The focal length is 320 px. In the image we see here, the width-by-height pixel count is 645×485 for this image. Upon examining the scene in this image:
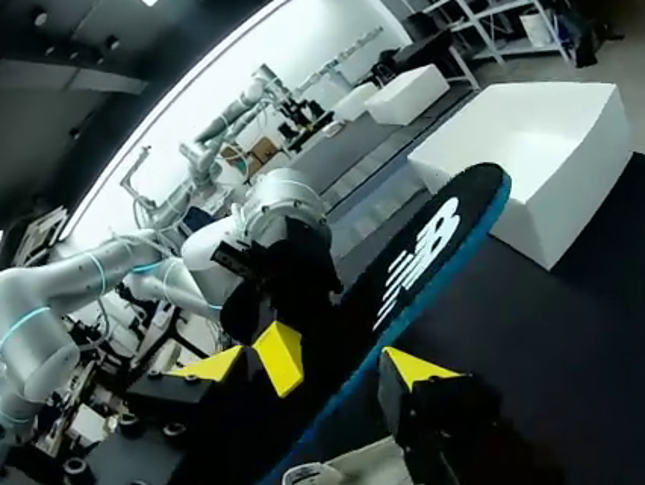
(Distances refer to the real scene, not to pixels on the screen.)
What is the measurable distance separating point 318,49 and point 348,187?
3781mm

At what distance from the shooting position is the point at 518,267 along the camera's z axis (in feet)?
1.43

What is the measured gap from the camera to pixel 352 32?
3.94 meters

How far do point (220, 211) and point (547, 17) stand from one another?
4630mm

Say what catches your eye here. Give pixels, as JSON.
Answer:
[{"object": "insole", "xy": [414, 270]}]

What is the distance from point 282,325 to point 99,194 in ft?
17.85

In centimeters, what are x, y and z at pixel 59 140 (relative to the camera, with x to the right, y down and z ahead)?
(-390.1, -149.3, 334.2)

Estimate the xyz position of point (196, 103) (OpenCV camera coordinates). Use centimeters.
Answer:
(-182.7, -200.2, 403.6)

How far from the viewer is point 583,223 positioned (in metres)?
0.37

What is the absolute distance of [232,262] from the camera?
0.753ft

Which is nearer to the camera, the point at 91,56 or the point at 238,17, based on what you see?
the point at 91,56

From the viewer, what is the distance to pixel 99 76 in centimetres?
251.2

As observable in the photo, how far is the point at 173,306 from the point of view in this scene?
185.5 centimetres

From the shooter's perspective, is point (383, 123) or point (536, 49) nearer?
point (383, 123)

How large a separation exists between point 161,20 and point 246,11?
123.3 cm

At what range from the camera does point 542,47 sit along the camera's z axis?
222.5cm

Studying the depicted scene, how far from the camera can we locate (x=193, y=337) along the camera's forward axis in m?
3.50

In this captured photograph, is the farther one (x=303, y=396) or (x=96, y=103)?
(x=96, y=103)
